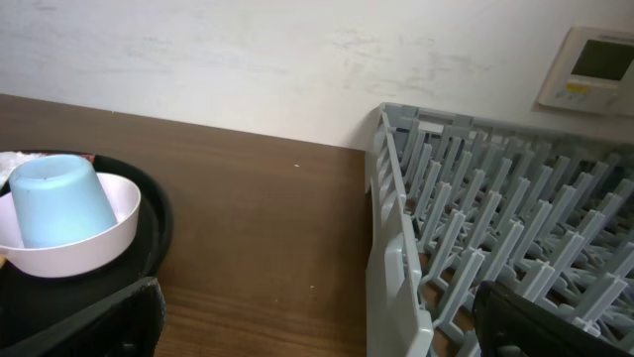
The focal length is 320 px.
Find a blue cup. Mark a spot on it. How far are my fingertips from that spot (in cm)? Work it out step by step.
Where the fingertips would meet: pixel (313, 295), depth ≈ 9.5 cm
Blue cup: pixel (64, 213), depth ≈ 26.1 cm
Ahead = object depth - fingertip depth = 26.1 - 9.5 = 16.6 cm
Right of the fingertips ≈ -20.4 cm
Down from the fingertips ≈ -0.5 cm
Distance = √(ahead² + right² + down²) = √(16.6² + (-20.4)² + (-0.5)²) = 26.3 cm
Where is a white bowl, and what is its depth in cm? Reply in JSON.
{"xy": [64, 261], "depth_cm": 26.3}
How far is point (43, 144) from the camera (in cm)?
48.9
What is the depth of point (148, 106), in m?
0.620
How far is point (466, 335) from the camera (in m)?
0.262
